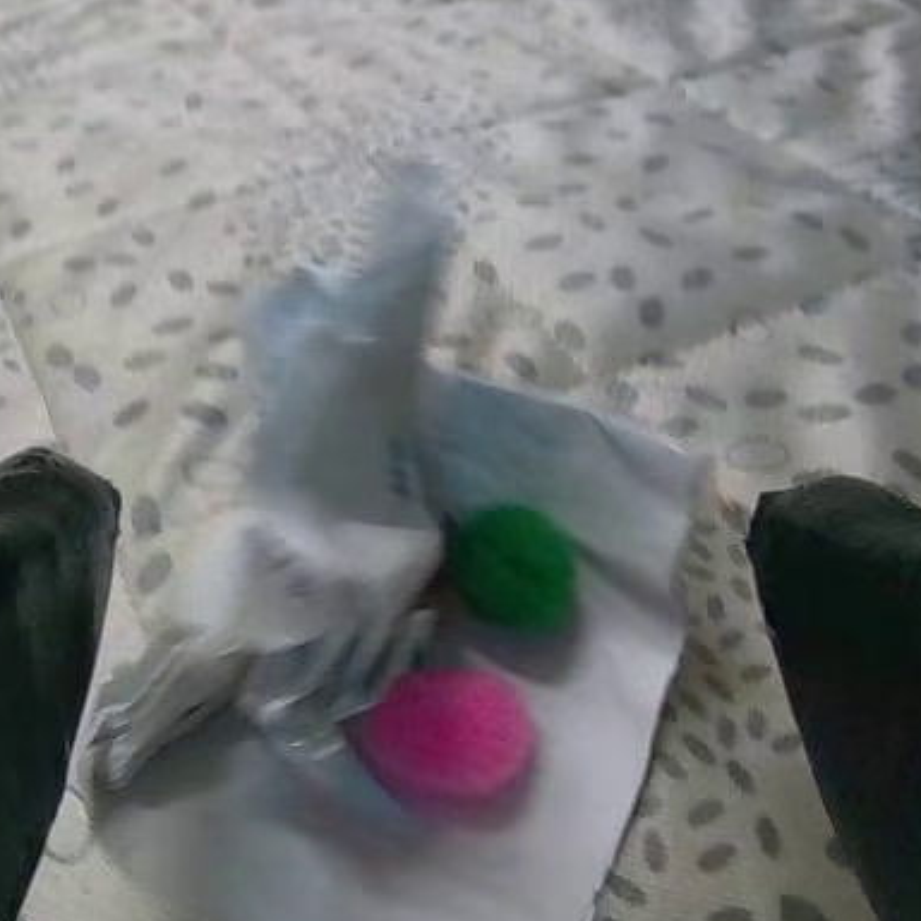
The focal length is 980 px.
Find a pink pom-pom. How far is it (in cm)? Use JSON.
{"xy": [444, 732], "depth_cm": 12.3}
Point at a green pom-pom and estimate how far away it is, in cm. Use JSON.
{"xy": [514, 564], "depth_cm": 13.6}
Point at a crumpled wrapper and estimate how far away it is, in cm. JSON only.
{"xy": [315, 593], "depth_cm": 12.6}
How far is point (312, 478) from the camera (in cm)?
13.0
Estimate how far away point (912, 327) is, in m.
0.191
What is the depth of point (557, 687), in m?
0.135
